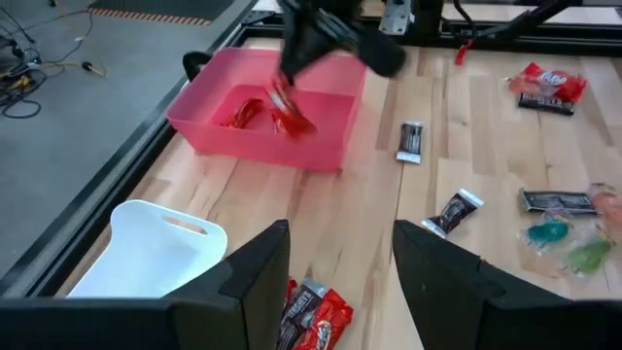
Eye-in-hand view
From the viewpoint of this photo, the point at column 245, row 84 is 56.4 cm away.
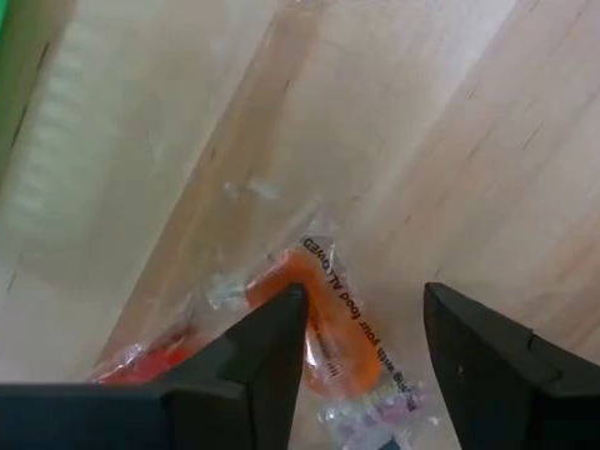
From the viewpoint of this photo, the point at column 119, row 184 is 11.2 cm away.
